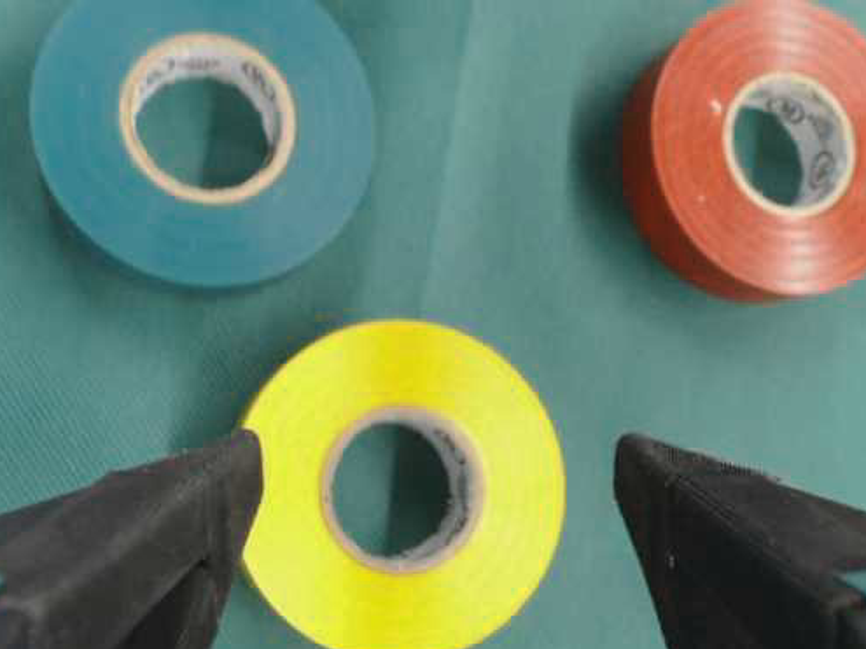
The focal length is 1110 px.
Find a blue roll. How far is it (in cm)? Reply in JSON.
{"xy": [114, 53], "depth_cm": 23.1}
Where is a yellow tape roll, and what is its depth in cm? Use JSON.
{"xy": [424, 604], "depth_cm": 23.8}
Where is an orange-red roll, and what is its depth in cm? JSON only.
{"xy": [744, 249], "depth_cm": 26.5}
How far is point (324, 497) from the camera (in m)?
0.23
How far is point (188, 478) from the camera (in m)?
0.14
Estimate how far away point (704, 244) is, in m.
0.26
